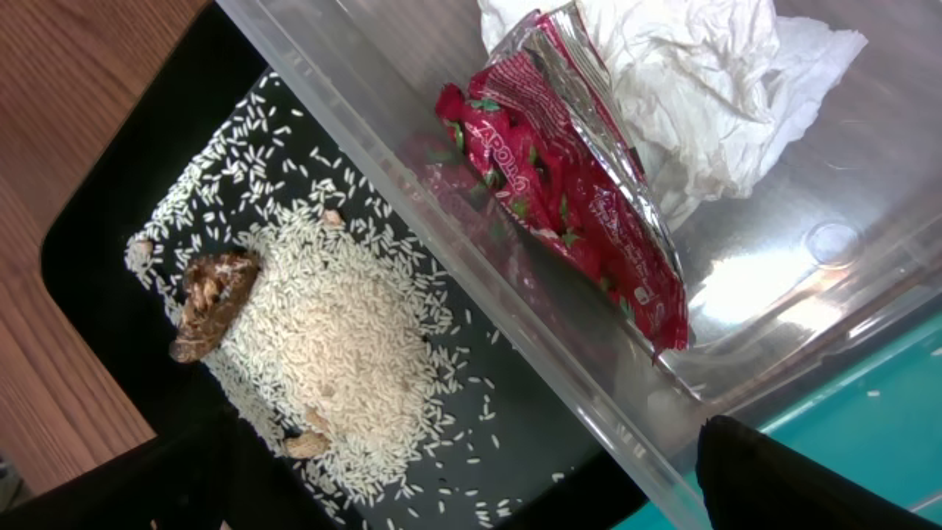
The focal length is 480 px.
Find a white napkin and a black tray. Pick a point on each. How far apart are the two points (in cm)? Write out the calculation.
White napkin: at (724, 68), depth ≈ 16.0 cm
Black tray: at (211, 72), depth ≈ 22.4 cm
Difference across the image ≈ 21.0 cm
Depth difference = 22.4 - 16.0 = 6.4 cm
Distance = √(difference across the image² + depth difference²) = √(21.0² + 6.4²) = 22.0 cm
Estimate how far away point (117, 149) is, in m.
0.22
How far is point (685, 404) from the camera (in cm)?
20.2
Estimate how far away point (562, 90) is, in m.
0.16
